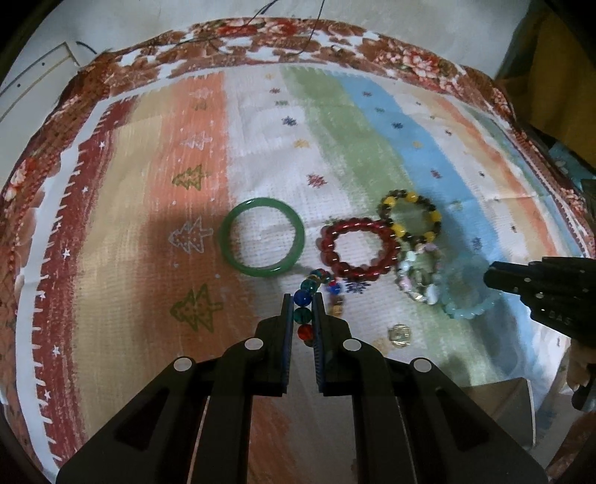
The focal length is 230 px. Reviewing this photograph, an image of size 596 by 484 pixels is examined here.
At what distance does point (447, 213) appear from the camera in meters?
0.25

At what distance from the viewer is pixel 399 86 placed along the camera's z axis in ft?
1.49

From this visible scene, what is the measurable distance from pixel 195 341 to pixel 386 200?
0.23 meters

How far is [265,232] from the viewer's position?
197mm

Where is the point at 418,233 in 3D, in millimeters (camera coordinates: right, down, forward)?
(126, -13, 224)

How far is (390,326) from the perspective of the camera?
17.2 cm

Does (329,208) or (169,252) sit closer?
(169,252)

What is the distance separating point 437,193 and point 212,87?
41.0 cm

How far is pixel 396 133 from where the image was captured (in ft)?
1.04

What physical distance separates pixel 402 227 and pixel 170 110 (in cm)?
37.5

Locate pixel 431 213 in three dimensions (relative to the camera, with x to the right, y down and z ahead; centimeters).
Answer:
(15.4, -3.9, 23.9)

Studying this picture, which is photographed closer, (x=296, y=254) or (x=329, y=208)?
(x=296, y=254)

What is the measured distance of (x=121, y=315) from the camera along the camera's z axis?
0.14 meters

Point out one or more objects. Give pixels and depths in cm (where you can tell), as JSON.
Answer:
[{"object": "multicolour bead bracelet", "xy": [303, 315]}, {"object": "green bangle", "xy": [261, 237]}, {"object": "striped cloth", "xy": [335, 148], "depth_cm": 26.9}, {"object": "pastel charm bracelet", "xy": [418, 277]}, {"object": "yellow-and-brown bead bracelet", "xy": [411, 216]}, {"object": "dark red bead bracelet", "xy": [358, 248]}]

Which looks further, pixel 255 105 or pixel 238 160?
pixel 255 105

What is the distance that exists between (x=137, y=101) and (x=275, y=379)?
502mm

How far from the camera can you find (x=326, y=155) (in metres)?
0.26

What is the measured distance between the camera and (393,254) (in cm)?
20.1
